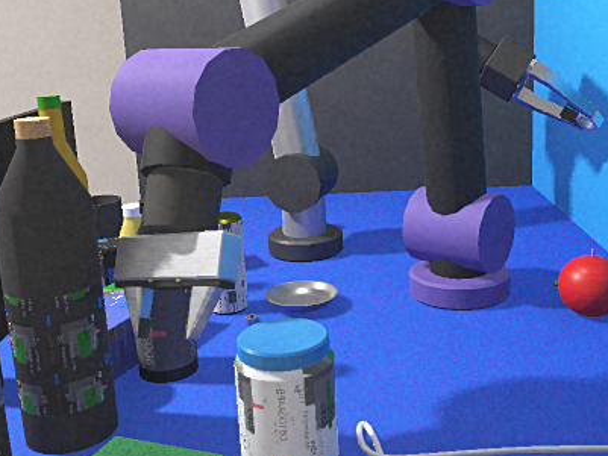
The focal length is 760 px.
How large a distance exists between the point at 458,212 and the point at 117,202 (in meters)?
0.574

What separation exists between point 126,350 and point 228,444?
0.218 meters

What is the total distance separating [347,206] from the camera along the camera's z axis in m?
1.594

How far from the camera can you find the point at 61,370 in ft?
2.361

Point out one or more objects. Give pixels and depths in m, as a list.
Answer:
- jar [287, 417]: 0.593 m
- bowl [300, 296]: 1.091 m

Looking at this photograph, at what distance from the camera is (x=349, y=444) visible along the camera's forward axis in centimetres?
72.2

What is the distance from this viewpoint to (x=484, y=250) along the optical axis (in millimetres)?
994

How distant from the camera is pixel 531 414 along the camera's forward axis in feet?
2.464

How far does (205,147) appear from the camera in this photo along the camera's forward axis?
663 millimetres

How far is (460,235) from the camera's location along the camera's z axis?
99.4 centimetres

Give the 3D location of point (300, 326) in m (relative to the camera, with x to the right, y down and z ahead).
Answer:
(-0.002, 0.080, 0.631)

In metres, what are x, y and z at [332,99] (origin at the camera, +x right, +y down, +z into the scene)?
(0.063, -0.283, 1.659)

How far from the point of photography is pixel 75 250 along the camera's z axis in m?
0.703
